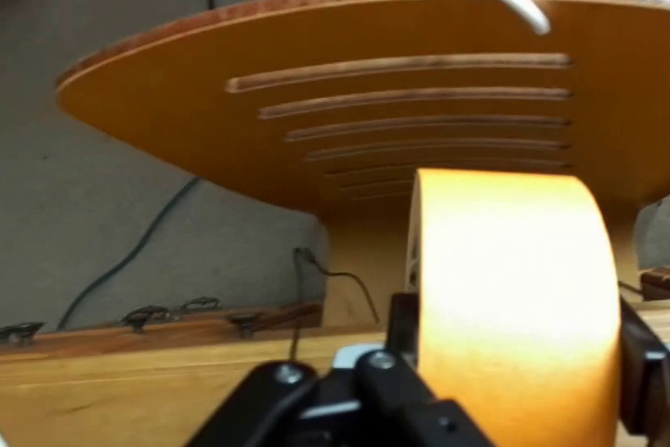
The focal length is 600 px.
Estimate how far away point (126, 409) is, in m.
0.388
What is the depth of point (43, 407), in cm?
40.0
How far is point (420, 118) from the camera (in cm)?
41.5
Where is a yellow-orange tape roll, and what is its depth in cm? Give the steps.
Position in the image: (518, 311)
Edges: (419, 313), (619, 313)
Span in pixels = 619 - 419 = 200 px
Real span ≈ 4.8 cm
Depth = focal length * real span / span in pixels = 600 * 4.8 / 200 = 14.4 cm
